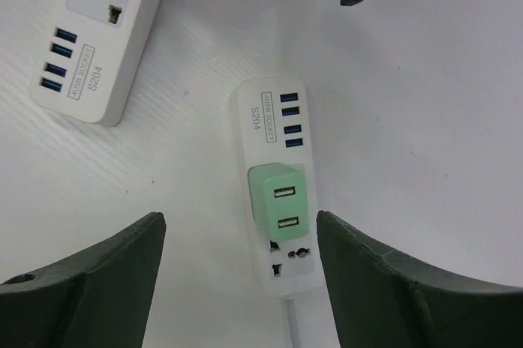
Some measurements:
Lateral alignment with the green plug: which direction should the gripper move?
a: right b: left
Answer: a
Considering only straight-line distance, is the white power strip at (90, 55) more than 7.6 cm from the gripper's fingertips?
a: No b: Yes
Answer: b
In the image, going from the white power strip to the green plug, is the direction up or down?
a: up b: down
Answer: b
